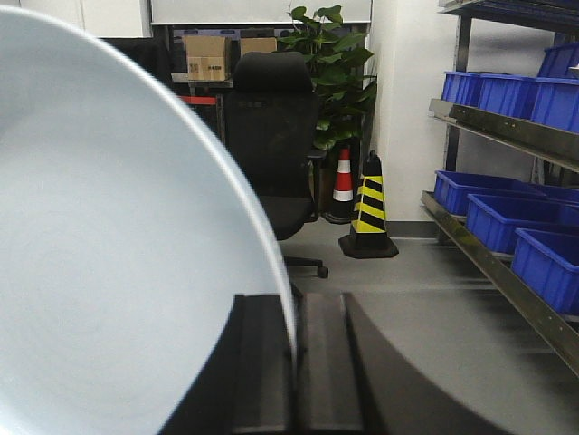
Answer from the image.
Is it the surface at (353, 407) or the surface at (411, 211) that's farther from the camera? Use a full sentence.

Looking at the surface at (353, 407) and the surface at (411, 211), the one further back is the surface at (411, 211).

distance camera the plate at (109, 254)
Use a full sentence.

The plate at (109, 254) lies at roughly 0.18 metres from the camera.

Quick sanity check: the shelf at (507, 126) more than 4 metres out from the camera?

no

